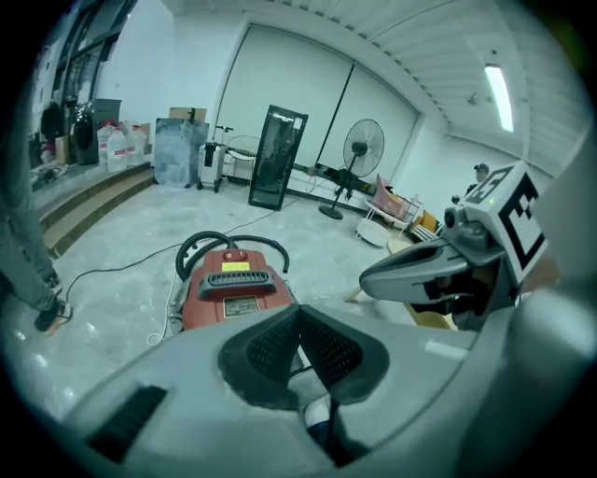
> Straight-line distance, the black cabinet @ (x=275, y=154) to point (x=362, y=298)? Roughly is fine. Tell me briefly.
Roughly 142 cm.
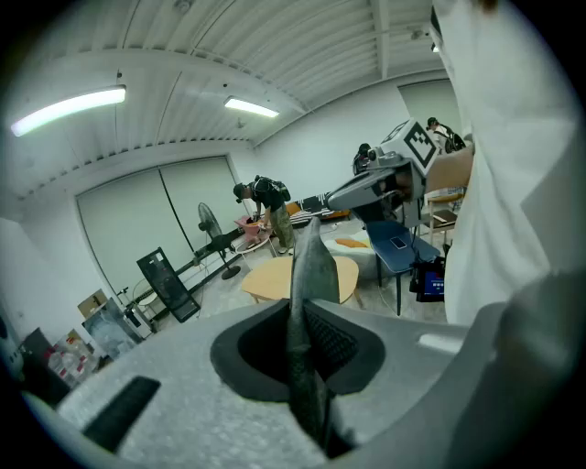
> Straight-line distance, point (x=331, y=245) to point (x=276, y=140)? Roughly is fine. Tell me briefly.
Roughly 337 cm.
